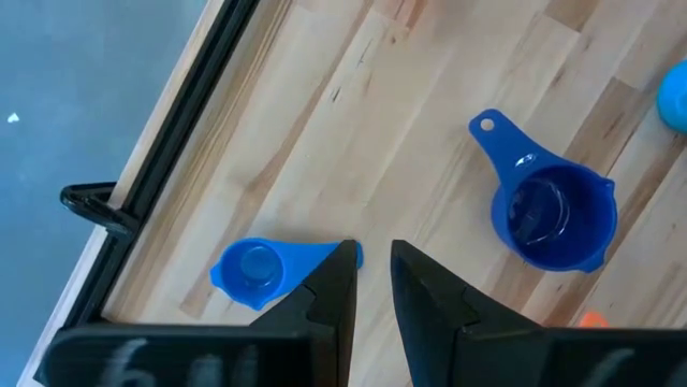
Prompt: Would nudging the handle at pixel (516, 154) a little to the right in the camera's view make the gap between the handle and the gripper larger or smaller?
Response: Larger

Prompt: If the centre marker had to be moved to sit on the blue cup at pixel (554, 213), should the marker go right or left?
Response: Right

Prompt: With x growing to the right, is centre_x minus the blue cup's x greater than zero?
Response: No

Prompt: Turning the picture 90 degrees anticlockwise into portrait, which half would hold the handle, the top or bottom?
Response: Top

